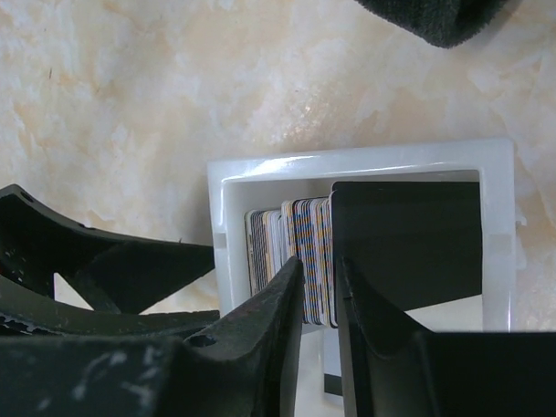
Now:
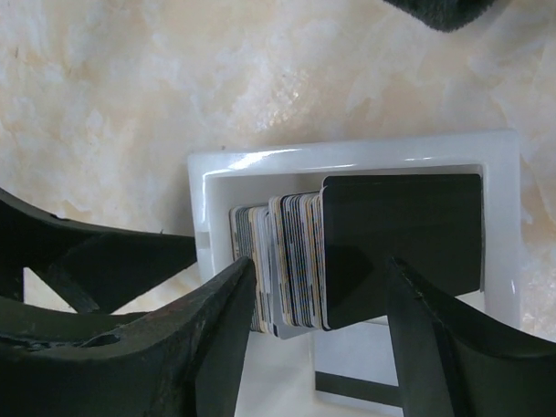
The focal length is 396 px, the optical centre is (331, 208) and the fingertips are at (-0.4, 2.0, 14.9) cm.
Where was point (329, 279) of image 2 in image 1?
[336, 279]
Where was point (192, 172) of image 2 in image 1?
[211, 177]
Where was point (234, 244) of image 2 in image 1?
[248, 245]
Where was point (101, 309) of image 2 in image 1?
[123, 312]
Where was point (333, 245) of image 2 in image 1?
[341, 247]
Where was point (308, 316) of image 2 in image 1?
[316, 313]
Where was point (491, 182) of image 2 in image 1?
[487, 187]
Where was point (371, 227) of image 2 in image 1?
[376, 228]
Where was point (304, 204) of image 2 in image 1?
[314, 208]
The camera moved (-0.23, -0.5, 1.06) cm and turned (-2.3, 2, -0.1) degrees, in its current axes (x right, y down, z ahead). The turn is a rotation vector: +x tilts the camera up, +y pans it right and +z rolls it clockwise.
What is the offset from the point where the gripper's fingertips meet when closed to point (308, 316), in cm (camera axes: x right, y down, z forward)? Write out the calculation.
Match in image 1: (316, 313)
Lens distortion: small
With the camera's turn undone = (316, 313) rotated by (2.3, -2, 0.1) degrees = (302, 296)
Shift in y = 296 − 316 = -20 px
Pixels from centre = 296 − 208 = 88 px
Depth = (focal length × move down − pixels from centre × move ahead) ÷ shift = (396 × (-0.5) − 88 × 1.06) ÷ (-20) = (-198 − 93.28) ÷ (-20) = -291.28 ÷ (-20) = 14.6 cm
Right of the camera = (x − centre x) × depth ÷ focal length = (308 − 331) × 14.6 ÷ 396 = -0.8 cm
Down from the camera = (y − centre y) × depth ÷ focal length = (316 − 208) × 14.6 ÷ 396 = 4.0 cm
From the fingertips = (right, down, depth) − fingertips = (-0.8, 4.0, 14.6) − (-0.4, 2.0, 14.9) = (-0.4, 2.0, -0.3) cm
If I closed now, would that point be between the fingertips? maybe
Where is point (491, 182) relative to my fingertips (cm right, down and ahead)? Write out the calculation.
Match in image 1: (487, 187)
Lens distortion: small
With the camera's turn undone = (487, 187) rotated by (2.3, -2, 0.1) degrees = (472, 172)
Shift in x = 472 − 491 = -19 px
Pixels from centre = 472 − 331 = 141 px
Depth = (focal length × move right − pixels from centre × move ahead) ÷ shift = (396 × (-0.23) − 141 × 1.06) ÷ (-19) = (-91.08 − 149.46) ÷ (-19) = -240.54 ÷ (-19) = 12.7 cm
Right of the camera = (x − centre x) × depth ÷ focal length = (491 − 331) × 12.7 ÷ 396 = 5.1 cm
Down from the camera = (y − centre y) × depth ÷ focal length = (182 − 208) × 12.7 ÷ 396 = -0.8 cm
From the fingertips = (right, down, depth) − fingertips = (5.1, -0.8, 12.7) − (-0.4, 2.0, 14.9) = (5.5, -2.8, -2.2) cm
If I closed now, would that point be between the fingertips? no
